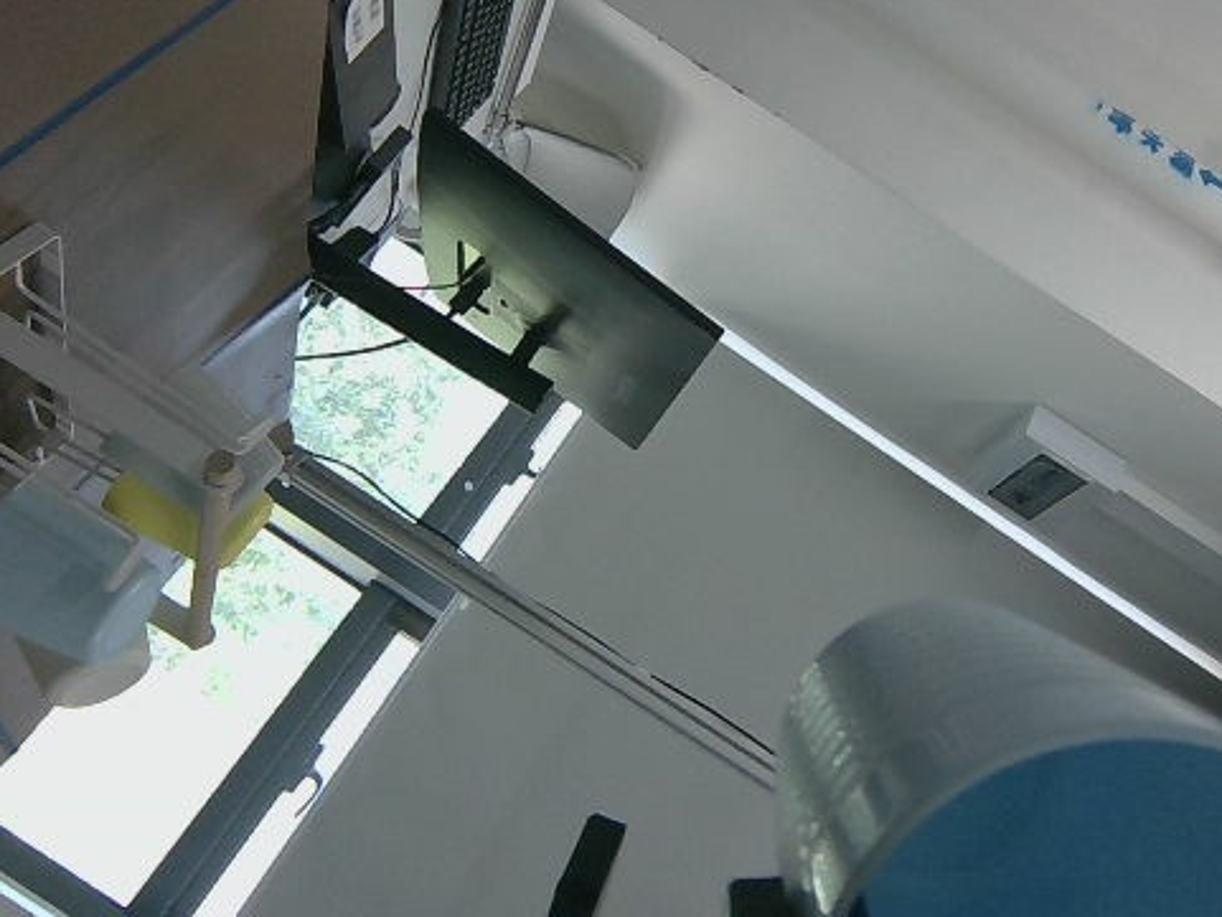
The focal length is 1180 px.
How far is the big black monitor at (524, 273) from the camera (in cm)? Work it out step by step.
Real size ≈ 31.0 cm
Edge pixels: (420, 194), (677, 390)
Size in pixels = √((677 - 420)² + (390 - 194)²) = 323 px
Depth = focal length × real size / size in pixels = 1180 × 31.0 / 323 = 113.3 cm
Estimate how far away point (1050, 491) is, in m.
2.663
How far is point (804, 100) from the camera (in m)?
2.409
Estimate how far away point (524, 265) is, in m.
1.106
